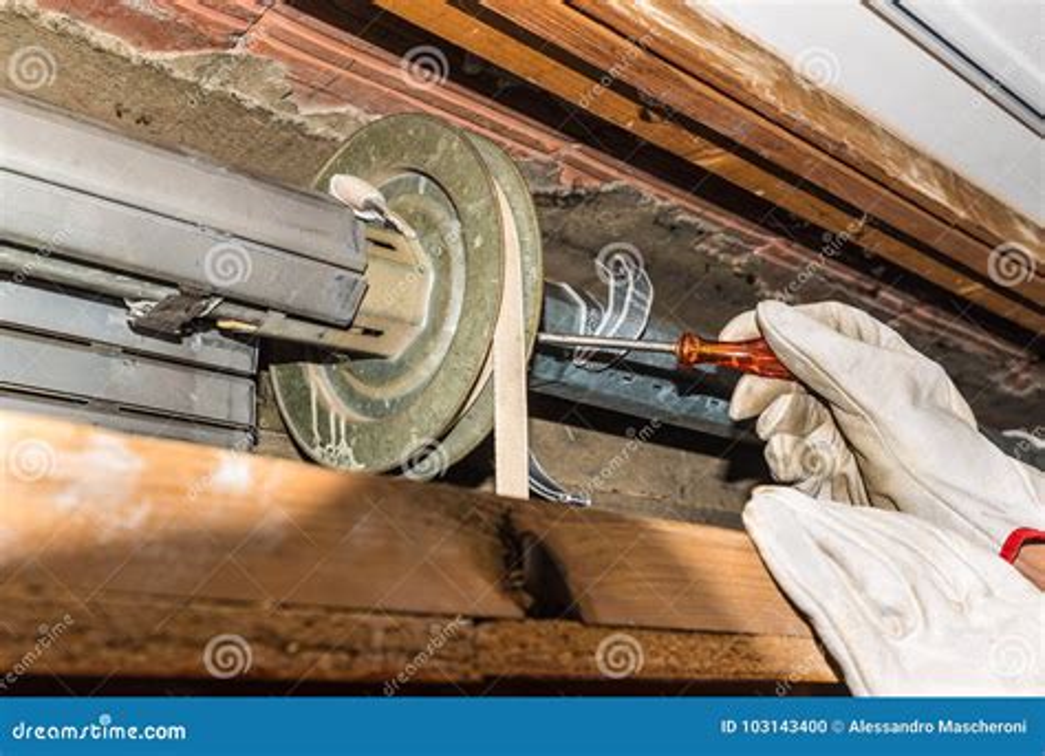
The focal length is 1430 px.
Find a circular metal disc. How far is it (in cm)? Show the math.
Position in the image: (453, 322)
Endpoints: (364, 468), (453, 128)
Span in pixels = sqrt((453 - 364)^2 + (468 - 128)^2) = 351 px
Physical span: about 19.0 cm
Distance = focal length * physical span / span in pixels = 1430 * 19.0 / 351 = 77.4 cm
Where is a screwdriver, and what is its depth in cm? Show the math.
Position in the image: (688, 351)
Endpoints: (539, 336), (790, 371)
Span in pixels = sqrt((790 - 539)^2 + (371 - 336)^2) = 253 px
Physical span: about 14.9 cm
Distance = focal length * physical span / span in pixels = 1430 * 14.9 / 253 = 84.2 cm
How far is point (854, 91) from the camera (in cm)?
96.5
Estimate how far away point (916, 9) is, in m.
0.90
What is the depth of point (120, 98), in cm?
86.4
